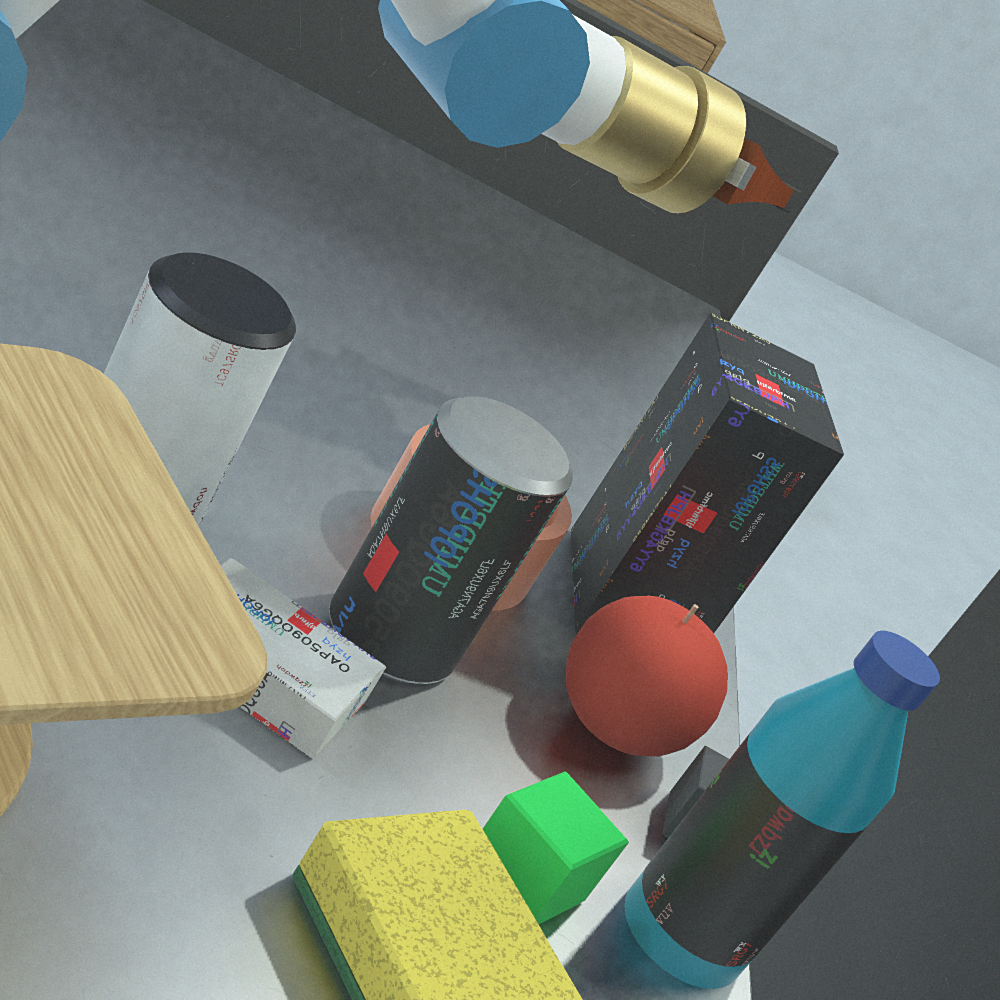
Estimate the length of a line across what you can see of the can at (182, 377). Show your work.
Actual size ≈ 6.4 cm
Endpoints: (116, 344), (255, 413)
Size in pixels = √((255 − 116)² + (413 − 344)²) = 155 px
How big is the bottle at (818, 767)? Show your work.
Actual size ≈ 17.1 cm
Endpoints: (661, 967), (914, 645)
Size in pixels = √((914 − 661)² + (967 − 645)²) = 410 px
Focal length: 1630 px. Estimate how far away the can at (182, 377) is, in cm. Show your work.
Distance from the camera = focal length × actual size ÷ size in pixels = 1630 × 6.4 ÷ 155 = 67.3 cm
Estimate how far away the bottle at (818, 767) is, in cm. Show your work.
Distance from the camera = focal length × actual size ÷ size in pixels = 1630 × 17.1 ÷ 410 = 68.0 cm
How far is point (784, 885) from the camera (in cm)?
64.5
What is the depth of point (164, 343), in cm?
66.7
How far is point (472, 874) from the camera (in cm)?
61.6
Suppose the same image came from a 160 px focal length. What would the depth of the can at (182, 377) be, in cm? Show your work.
Distance from the camera = focal length × actual size ÷ size in pixels = 160 × 6.4 ÷ 155 = 6.6 cm
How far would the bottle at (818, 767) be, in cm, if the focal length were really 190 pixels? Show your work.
Distance from the camera = focal length × actual size ÷ size in pixels = 190 × 17.1 ÷ 410 = 7.9 cm
